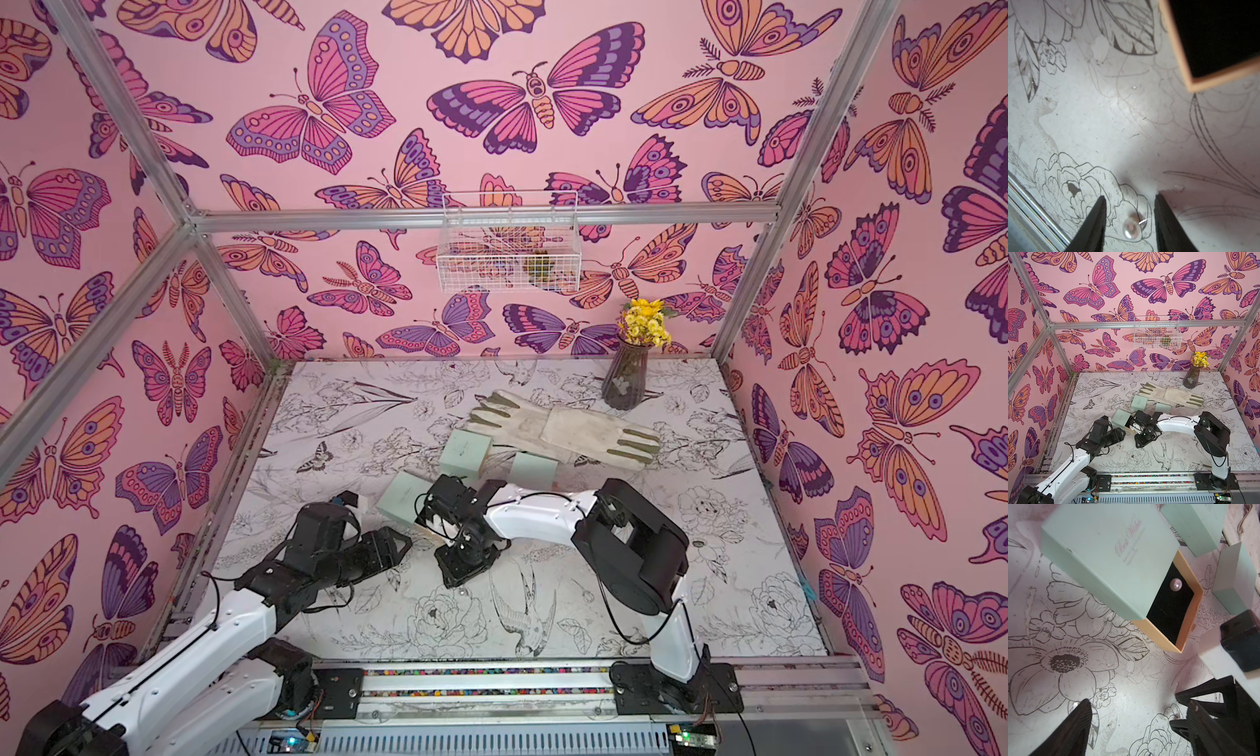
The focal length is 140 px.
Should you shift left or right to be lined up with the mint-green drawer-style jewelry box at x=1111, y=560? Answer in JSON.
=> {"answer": "left"}
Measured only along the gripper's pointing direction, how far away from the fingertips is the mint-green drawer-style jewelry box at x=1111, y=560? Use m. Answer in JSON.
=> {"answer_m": 0.056}
